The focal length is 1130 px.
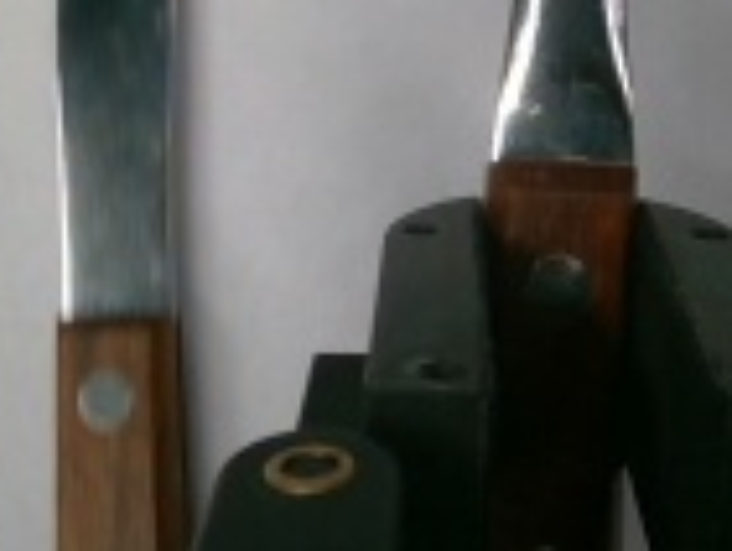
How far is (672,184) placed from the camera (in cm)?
12.7

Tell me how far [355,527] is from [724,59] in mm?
86

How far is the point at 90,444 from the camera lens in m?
0.13

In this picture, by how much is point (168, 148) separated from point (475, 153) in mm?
36

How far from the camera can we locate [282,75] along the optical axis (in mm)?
134

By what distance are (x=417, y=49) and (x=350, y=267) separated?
2.7 cm

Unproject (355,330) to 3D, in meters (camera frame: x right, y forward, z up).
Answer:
(-0.001, 0.130, -0.006)

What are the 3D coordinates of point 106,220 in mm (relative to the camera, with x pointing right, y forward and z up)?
(-30, 133, 7)

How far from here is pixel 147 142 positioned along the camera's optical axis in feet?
0.43

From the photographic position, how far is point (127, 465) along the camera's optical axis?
0.411 ft

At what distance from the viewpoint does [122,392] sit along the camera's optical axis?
0.13 metres

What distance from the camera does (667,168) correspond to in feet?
0.42

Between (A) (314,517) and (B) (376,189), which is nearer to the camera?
(A) (314,517)

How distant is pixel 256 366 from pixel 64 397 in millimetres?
21

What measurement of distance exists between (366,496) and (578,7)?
0.129ft

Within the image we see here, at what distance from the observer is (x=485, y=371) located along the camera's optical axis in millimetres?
72

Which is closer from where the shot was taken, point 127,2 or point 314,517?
point 314,517

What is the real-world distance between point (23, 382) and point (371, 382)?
0.07m

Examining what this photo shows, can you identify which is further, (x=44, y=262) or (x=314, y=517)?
(x=44, y=262)

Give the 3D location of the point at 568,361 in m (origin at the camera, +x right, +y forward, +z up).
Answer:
(0.015, 0.086, -0.006)

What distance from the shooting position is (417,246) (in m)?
0.09
